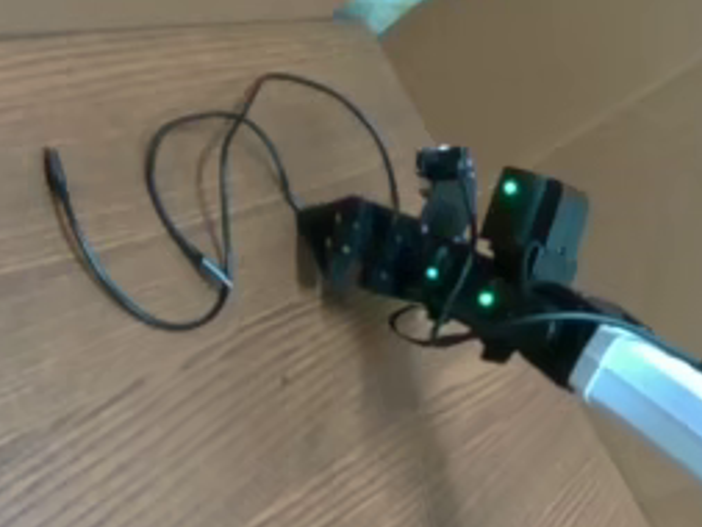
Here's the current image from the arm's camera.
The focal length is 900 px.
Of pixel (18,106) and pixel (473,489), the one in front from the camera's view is pixel (18,106).
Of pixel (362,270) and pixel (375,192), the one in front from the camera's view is pixel (362,270).
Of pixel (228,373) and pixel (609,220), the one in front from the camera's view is pixel (228,373).
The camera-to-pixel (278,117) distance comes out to 82.4 cm.
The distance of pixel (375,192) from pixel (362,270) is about 17.6 cm.
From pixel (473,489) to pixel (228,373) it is 26.5 cm.
